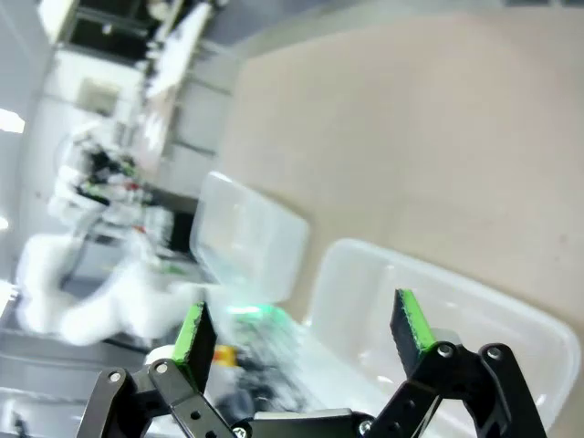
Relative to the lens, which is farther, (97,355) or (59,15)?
(97,355)

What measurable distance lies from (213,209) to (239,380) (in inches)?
22.07

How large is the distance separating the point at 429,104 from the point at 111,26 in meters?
4.36

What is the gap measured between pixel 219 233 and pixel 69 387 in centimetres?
377.3

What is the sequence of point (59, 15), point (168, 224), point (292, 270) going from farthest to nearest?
point (59, 15) > point (168, 224) > point (292, 270)

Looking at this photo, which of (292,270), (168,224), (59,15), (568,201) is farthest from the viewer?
(59,15)

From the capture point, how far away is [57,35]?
2.84 meters

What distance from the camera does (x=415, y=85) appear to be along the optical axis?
462mm

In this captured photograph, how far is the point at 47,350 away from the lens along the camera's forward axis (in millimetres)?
3308

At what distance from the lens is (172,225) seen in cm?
196.4

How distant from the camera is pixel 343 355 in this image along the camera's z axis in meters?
0.51

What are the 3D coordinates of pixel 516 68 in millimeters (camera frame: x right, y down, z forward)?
(292, -206, 328)

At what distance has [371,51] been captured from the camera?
0.55 metres

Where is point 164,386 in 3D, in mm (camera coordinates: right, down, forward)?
(-39, 49, 88)

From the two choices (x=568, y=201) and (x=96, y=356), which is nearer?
(x=568, y=201)

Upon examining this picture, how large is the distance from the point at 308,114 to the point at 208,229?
0.53 m

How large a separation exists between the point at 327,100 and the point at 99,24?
4.17 metres

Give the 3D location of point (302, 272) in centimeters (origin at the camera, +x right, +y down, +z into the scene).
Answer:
(2.0, 8.7, 62.9)

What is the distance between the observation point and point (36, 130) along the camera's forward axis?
125.55 inches

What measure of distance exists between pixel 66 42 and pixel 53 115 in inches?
37.46

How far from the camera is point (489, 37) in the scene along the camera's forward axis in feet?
1.18

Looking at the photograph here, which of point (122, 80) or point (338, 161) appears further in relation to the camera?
point (122, 80)

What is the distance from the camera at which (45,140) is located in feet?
10.78
